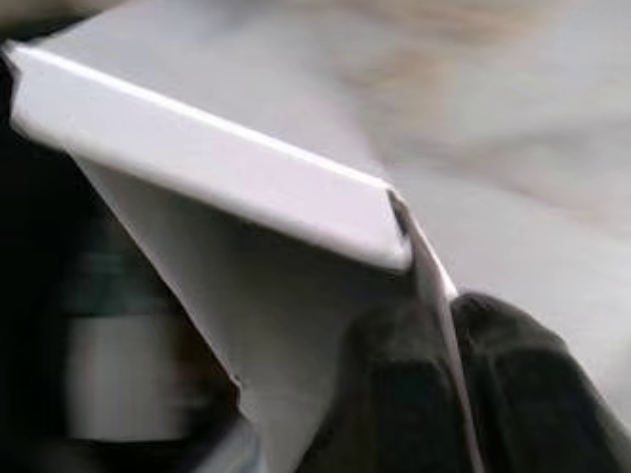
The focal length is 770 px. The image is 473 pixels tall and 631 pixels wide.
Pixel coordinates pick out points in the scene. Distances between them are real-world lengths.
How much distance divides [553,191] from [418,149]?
5.40 inches

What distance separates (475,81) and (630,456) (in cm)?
75.3

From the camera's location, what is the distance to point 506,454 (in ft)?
0.203

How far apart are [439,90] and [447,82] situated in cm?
1.1

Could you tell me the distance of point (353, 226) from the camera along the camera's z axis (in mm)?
92

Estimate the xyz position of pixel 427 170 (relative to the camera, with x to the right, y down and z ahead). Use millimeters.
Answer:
(110, -63, 753)

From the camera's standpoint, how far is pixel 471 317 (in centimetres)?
8.1

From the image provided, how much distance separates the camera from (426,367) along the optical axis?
6.8cm

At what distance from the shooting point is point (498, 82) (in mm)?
778

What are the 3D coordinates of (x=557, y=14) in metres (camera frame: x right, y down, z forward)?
(0.250, -0.228, 0.794)

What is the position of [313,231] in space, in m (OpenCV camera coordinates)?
(0.000, 0.000, 0.091)

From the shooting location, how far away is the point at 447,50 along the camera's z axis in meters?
0.794

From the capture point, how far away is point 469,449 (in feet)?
0.208

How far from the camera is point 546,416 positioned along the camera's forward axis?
6.3 centimetres

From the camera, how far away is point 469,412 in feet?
0.223
